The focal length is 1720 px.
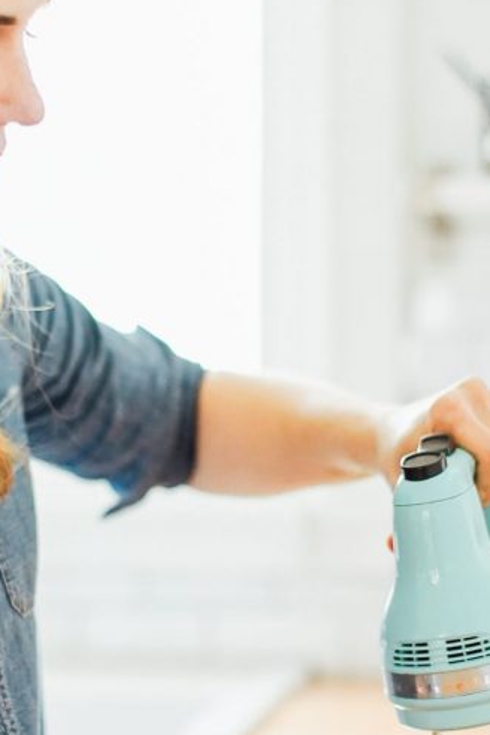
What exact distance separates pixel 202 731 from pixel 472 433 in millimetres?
945

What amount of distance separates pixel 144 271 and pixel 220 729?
883mm

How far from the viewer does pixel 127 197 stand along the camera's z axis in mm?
2740

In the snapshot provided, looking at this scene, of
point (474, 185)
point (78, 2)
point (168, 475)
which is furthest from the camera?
point (78, 2)

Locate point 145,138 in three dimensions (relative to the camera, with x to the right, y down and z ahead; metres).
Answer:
(-0.16, -0.36, 2.73)

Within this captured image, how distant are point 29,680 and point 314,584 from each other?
1267mm

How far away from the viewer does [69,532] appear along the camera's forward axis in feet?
8.80

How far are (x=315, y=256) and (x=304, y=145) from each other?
0.56 feet

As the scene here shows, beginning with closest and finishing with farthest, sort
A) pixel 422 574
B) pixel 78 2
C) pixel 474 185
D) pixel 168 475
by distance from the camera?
pixel 422 574 → pixel 168 475 → pixel 474 185 → pixel 78 2

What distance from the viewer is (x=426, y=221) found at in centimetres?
250

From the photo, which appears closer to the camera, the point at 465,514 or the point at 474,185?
the point at 465,514

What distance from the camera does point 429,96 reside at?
8.49 ft

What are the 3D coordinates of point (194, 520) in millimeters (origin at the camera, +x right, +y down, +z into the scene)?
(-77, 237, 2651)

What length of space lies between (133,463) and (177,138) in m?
1.15

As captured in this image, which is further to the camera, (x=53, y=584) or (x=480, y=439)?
(x=53, y=584)

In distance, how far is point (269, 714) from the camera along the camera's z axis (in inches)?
89.7

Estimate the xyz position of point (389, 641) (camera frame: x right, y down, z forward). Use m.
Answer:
(0.10, 0.18, 1.15)

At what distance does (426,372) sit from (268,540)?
1.15 ft

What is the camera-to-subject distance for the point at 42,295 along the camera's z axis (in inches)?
62.2

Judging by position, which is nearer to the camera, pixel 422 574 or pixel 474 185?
pixel 422 574

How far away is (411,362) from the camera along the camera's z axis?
8.35 feet

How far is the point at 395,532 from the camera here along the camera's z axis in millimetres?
1183

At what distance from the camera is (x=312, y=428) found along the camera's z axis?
1.60 meters
